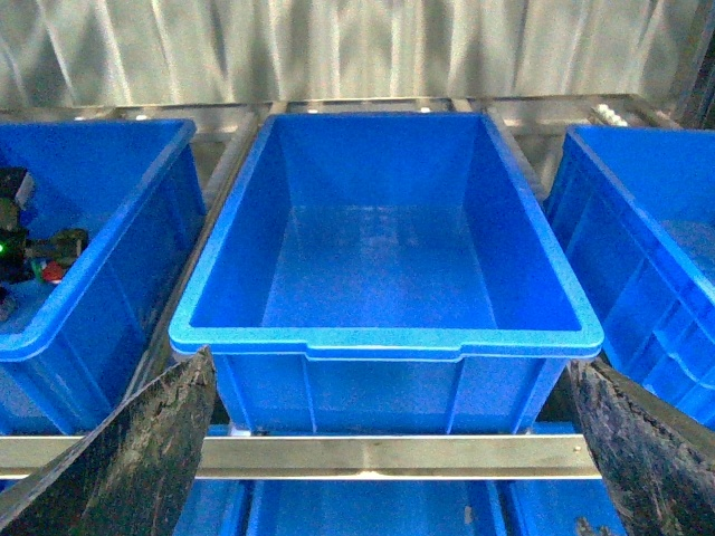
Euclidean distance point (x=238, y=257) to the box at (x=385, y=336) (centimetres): 22.0
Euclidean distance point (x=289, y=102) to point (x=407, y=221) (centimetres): 64.3
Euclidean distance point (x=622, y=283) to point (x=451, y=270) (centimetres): 23.0
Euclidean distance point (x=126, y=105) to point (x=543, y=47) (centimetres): 113.9
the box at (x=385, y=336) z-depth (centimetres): 34.8
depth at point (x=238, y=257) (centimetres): 49.1
